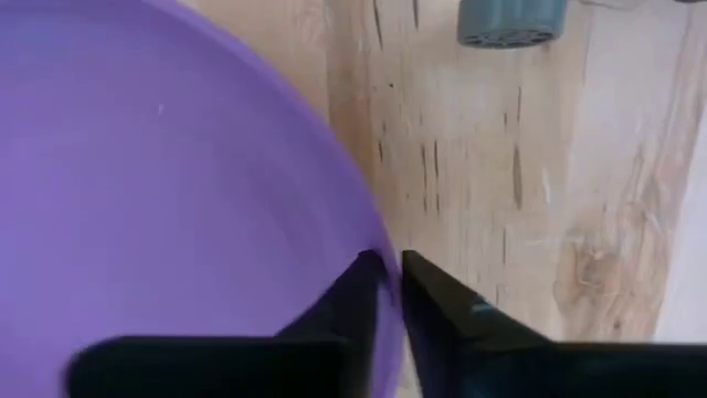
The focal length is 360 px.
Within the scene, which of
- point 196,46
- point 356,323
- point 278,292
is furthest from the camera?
point 278,292

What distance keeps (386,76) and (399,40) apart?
0.041 feet

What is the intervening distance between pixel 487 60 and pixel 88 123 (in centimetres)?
14.4

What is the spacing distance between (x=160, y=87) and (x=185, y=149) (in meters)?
0.023

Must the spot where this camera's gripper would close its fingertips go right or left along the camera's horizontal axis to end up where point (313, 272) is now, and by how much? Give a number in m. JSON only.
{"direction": "left", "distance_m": 0.027}

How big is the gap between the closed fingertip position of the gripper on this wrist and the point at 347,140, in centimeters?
4.7

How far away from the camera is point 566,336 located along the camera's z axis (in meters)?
0.152

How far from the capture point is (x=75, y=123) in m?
0.129

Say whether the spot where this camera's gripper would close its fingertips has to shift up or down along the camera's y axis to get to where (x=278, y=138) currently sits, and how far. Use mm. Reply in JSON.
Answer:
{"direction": "up", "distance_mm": 41}

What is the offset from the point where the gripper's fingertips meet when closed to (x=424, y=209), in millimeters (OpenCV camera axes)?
(16, -15, 28)

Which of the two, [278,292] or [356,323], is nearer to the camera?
[356,323]

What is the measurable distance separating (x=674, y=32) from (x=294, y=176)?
0.139 meters

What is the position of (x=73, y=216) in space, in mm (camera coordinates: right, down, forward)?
(-111, 6, 139)

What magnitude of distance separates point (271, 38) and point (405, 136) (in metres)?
0.058

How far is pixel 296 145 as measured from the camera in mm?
128

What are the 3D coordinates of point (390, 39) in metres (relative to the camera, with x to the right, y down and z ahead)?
(0.012, -0.055, 0.120)

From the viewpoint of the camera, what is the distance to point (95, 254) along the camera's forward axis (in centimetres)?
14.3

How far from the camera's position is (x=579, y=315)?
15.0 cm

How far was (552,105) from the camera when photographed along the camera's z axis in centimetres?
12.6

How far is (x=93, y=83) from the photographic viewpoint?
4.91 inches

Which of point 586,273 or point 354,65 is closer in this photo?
point 354,65

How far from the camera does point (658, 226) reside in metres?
0.138

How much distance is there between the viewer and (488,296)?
147mm

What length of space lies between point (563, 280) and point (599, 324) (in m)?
0.028

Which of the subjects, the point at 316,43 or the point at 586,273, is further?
the point at 586,273

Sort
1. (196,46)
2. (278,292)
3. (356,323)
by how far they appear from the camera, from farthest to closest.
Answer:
(278,292) > (196,46) > (356,323)

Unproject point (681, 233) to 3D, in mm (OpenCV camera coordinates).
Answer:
(128, 13, 139)
